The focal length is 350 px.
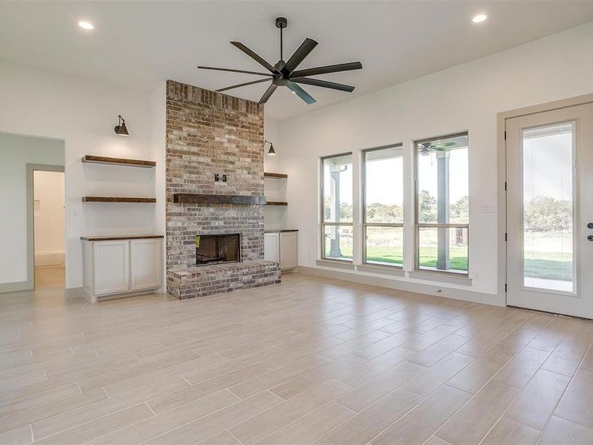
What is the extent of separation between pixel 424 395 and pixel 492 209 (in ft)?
10.2

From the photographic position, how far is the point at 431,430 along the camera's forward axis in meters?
1.88

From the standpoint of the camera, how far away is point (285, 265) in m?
7.13

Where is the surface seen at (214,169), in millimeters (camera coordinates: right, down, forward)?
(-1388, -899, 5900)

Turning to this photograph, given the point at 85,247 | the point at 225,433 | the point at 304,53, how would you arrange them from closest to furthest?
the point at 225,433 < the point at 304,53 < the point at 85,247

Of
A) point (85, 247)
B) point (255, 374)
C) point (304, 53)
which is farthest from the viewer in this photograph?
point (85, 247)

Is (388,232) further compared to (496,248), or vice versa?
(388,232)

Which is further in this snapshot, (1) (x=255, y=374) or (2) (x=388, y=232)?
(2) (x=388, y=232)

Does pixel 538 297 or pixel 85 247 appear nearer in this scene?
pixel 538 297

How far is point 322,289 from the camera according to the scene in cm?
555

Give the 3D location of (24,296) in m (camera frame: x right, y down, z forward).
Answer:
(-4.08, 1.11, 5.25)

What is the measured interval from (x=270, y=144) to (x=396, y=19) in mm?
4371

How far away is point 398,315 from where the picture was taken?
13.3 ft

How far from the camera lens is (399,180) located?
18.7 ft

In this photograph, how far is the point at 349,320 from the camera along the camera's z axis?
3.89 m

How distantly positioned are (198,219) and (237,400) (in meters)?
3.88

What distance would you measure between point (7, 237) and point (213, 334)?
14.6 feet

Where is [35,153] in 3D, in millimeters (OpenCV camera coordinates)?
(-4395, -1166, 5892)

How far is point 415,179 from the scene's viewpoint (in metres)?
5.47

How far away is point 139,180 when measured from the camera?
19.0ft

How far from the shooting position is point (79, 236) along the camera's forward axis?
5255 millimetres

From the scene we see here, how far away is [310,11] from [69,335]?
4072 millimetres

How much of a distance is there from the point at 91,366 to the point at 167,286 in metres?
2.67
